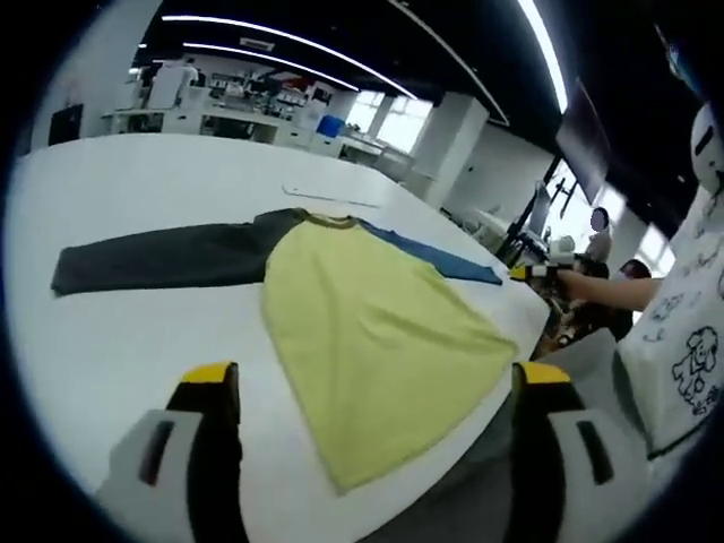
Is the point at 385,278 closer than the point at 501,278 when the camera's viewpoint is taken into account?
Yes

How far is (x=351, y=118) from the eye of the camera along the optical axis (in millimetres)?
6167

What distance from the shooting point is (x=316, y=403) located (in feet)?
0.573

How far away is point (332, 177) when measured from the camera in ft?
2.620

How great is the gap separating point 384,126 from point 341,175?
6121mm

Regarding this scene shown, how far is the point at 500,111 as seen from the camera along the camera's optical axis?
3.509 metres

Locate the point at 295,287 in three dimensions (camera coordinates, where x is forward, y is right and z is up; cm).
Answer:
(27.7, -9.3, -2.6)

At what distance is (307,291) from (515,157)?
542.1cm

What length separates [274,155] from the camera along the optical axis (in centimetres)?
78.4

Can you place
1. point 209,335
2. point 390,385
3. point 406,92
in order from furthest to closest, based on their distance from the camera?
point 406,92 → point 390,385 → point 209,335

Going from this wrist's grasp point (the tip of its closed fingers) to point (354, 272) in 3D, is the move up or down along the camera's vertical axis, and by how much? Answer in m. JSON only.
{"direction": "up", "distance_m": 0.041}

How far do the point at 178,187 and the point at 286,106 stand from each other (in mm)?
6378

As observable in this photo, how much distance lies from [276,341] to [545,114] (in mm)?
4900

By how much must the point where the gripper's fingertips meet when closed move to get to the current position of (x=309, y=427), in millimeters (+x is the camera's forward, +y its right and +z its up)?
(30, -48, -78)

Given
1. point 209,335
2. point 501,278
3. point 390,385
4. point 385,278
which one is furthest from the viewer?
point 501,278

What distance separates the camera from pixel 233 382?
0.267ft

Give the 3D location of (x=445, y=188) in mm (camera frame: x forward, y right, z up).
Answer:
(4574, 1486, 1598)

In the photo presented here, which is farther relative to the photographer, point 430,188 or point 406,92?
point 406,92

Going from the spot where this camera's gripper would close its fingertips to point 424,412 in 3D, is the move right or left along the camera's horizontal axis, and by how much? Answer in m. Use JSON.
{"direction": "right", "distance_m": 0.055}

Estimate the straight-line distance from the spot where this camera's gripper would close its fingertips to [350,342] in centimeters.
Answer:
12.8

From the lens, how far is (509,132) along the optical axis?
158.69 inches

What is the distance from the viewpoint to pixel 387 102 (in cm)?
564.0

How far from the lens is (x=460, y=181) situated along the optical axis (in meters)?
4.974

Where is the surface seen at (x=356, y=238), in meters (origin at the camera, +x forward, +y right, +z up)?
(0.461, -0.031, 0.054)

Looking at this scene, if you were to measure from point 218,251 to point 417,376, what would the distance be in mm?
289

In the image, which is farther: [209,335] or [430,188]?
[430,188]

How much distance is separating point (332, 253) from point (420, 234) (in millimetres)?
356
